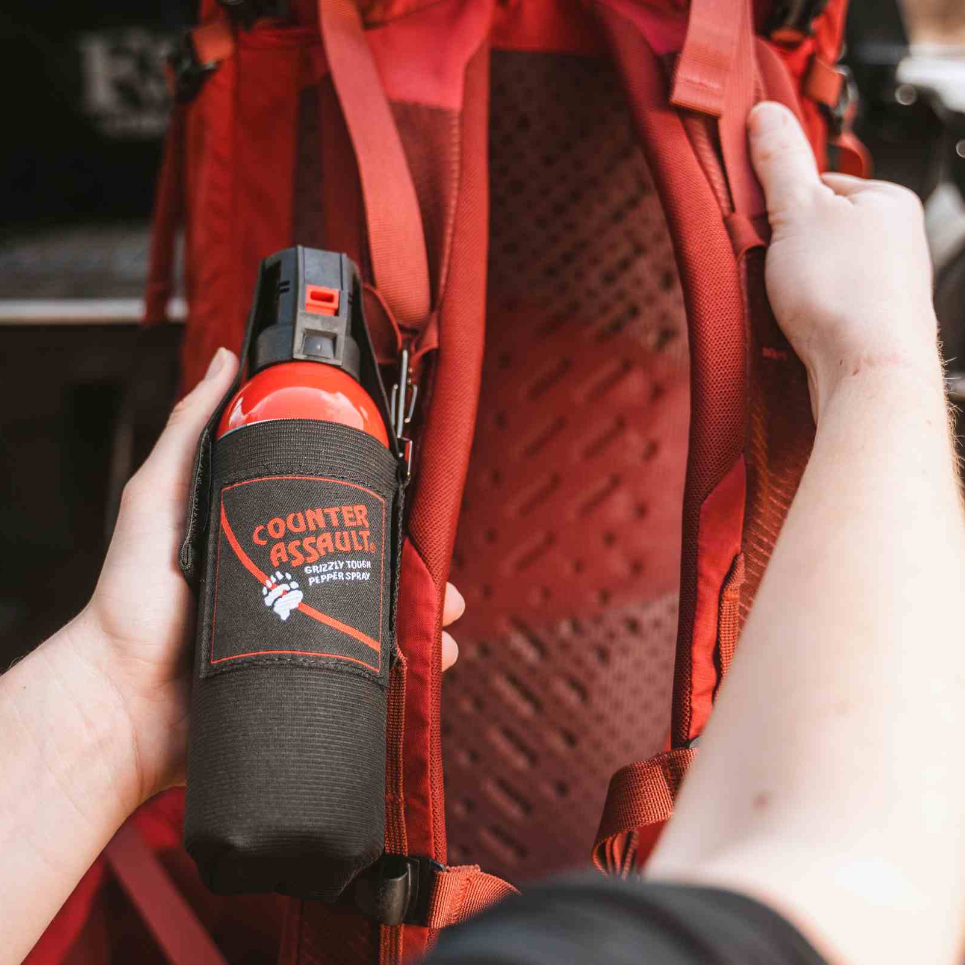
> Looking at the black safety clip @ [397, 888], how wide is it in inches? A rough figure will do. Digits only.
1
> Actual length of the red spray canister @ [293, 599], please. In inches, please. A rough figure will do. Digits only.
9
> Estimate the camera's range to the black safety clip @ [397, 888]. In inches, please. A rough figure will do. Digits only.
18
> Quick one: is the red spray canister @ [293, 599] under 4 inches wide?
Yes
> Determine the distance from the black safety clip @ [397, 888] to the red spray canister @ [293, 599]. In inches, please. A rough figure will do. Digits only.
5
